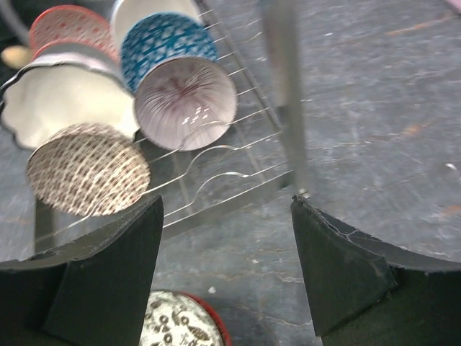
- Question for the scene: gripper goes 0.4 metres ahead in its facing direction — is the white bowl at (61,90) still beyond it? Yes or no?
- No.
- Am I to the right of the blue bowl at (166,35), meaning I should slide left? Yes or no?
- Yes.
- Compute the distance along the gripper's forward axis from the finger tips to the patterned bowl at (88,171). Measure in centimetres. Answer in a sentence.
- Moving straight along its axis, the tool tip reaches the level of the patterned bowl at (88,171) after 11.5 centimetres.
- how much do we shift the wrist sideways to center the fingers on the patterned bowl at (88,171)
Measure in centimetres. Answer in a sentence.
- With respect to the gripper tips, the lateral displacement of the patterned bowl at (88,171) is 15.3 centimetres left.
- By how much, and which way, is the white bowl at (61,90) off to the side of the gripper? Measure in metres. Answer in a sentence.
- Measured sideways from the fingers, the position of the white bowl at (61,90) is 0.188 metres left.
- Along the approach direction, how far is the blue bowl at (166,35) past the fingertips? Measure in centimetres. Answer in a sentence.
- The approach-axis offset between the TCP and the blue bowl at (166,35) is 24.5 centimetres.
